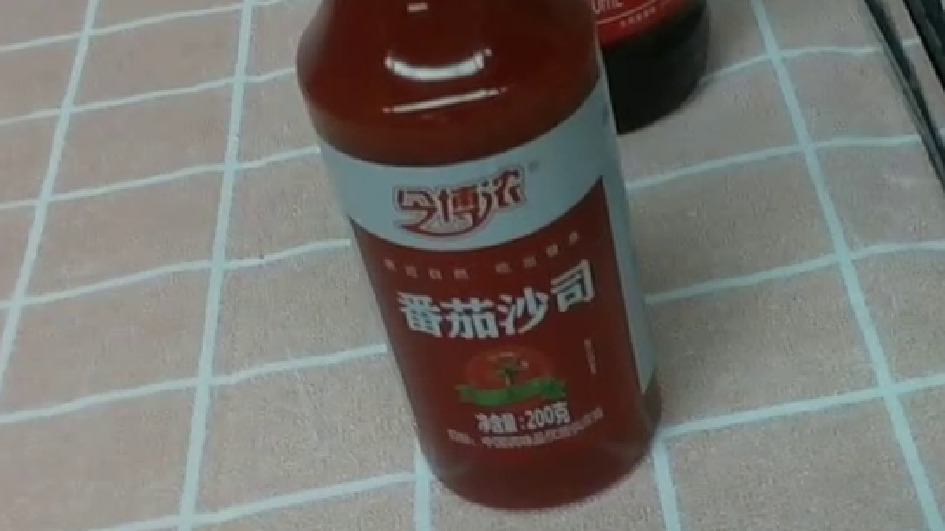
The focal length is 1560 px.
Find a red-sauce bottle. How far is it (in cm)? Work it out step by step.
Position in the image: (451, 52)
Edges: (306, 101), (597, 42)
Span in pixels = √((597 − 306)² + (101 − 42)²) = 297 px
Actual span ≈ 4.8 cm
Distance from the camera = focal length × actual span ÷ span in pixels = 1560 × 4.8 ÷ 297 = 25.2 cm
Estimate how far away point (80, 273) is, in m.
0.379
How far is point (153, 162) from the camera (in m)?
0.410
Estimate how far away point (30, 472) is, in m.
0.330
